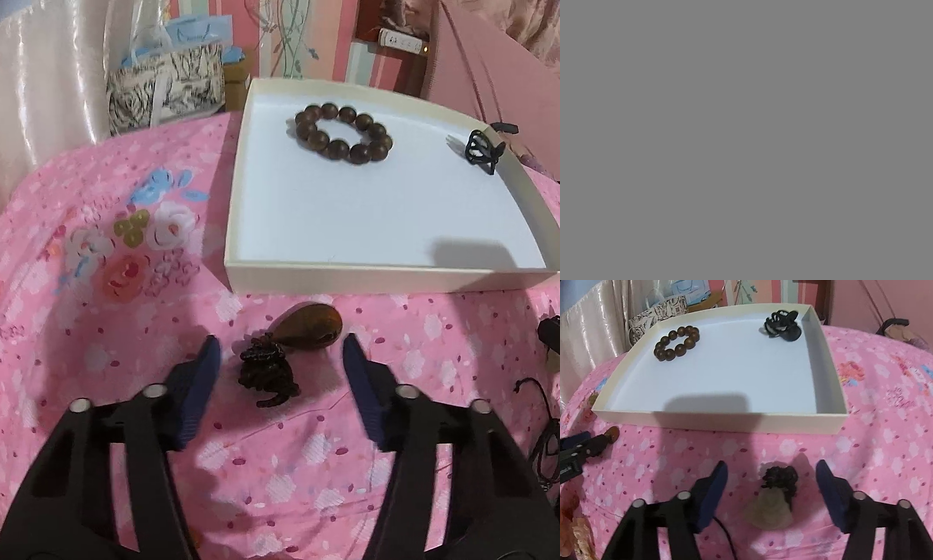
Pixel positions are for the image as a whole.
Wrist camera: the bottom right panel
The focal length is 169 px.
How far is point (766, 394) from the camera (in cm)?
18.0
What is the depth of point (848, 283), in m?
0.522
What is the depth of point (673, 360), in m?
0.228
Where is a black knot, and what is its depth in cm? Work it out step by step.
Position in the image: (781, 478)
Endpoints: (762, 480), (797, 489)
Span in pixels = √((797 - 762)² + (489 - 480)²) = 36 px
True span ≈ 2.7 cm
Depth = focal length · true span / span in pixels = 169 · 2.7 / 36 = 12.7 cm
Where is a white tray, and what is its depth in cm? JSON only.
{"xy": [721, 420], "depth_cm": 13.9}
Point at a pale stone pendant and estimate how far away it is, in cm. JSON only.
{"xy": [770, 512], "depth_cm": 11.0}
